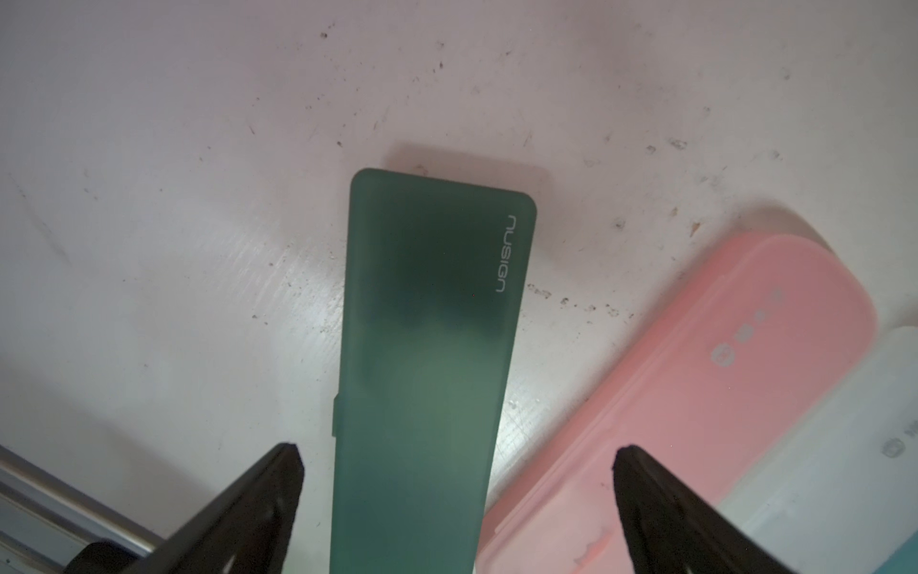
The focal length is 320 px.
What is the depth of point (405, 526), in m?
0.15
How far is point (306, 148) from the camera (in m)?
0.13
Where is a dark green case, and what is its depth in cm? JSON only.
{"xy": [438, 237], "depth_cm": 11.9}
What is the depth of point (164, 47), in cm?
12.4
